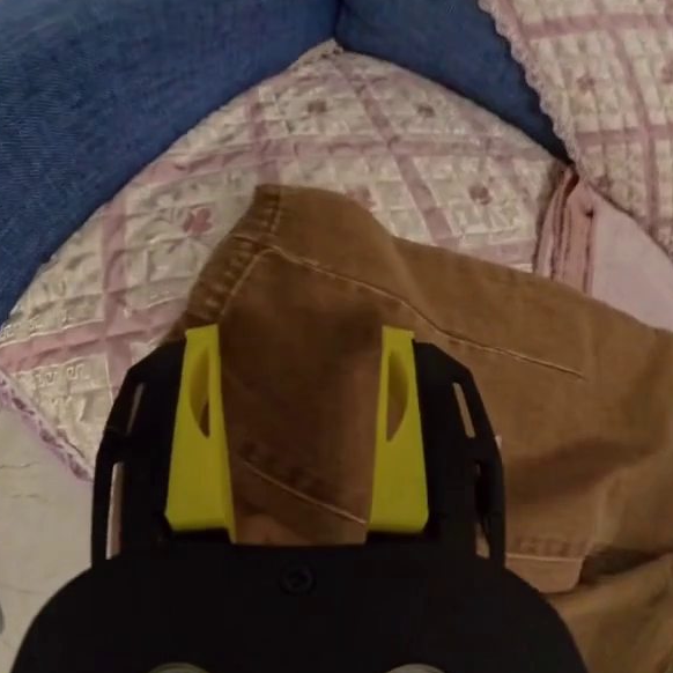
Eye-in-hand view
camera depth of the surface at (475, 178) - 51.3 centimeters
the surface at (452, 138) to the surface at (106, 160) dist - 60.0 centimeters
nearest pick (the surface at (480, 68), the surface at (189, 179)) - the surface at (189, 179)
